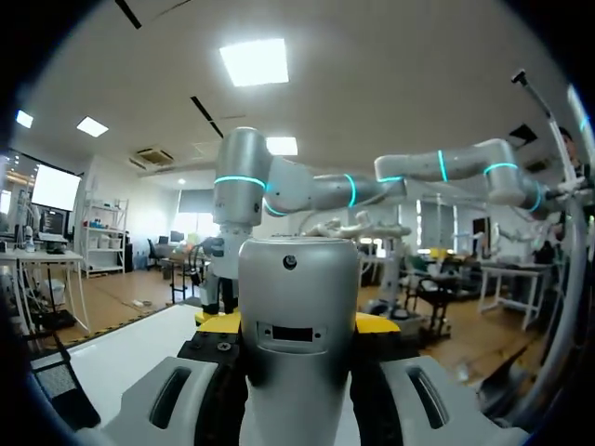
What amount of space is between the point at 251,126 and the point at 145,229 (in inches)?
161.35

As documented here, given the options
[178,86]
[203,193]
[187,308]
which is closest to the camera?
[187,308]

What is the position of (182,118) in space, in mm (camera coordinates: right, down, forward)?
(-1690, -1579, 2082)

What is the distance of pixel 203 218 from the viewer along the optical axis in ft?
15.946

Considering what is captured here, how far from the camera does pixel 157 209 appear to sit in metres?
4.502

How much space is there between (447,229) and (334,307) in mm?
5492

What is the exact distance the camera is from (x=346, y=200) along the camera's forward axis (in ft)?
1.720

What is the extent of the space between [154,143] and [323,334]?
403.0 centimetres

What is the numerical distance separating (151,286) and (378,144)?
4794mm

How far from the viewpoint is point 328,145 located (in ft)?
10.124

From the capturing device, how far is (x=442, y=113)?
1.698m

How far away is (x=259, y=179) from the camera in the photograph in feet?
1.122

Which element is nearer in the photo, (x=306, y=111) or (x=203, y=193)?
(x=306, y=111)

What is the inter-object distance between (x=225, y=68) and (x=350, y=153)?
2582 millimetres

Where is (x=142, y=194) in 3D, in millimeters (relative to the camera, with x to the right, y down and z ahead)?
(-4256, -940, 3931)

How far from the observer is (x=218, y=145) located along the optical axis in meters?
3.048

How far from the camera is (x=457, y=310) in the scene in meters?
2.247

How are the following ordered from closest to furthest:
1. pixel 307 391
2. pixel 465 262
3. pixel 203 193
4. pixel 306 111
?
pixel 307 391 < pixel 306 111 < pixel 465 262 < pixel 203 193

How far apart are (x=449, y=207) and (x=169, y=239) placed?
776.0 cm

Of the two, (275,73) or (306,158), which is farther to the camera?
(306,158)

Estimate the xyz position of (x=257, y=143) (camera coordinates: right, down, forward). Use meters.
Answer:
(-0.083, -0.162, 0.338)

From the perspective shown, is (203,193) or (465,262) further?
(203,193)

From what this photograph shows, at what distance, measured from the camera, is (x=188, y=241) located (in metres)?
2.009
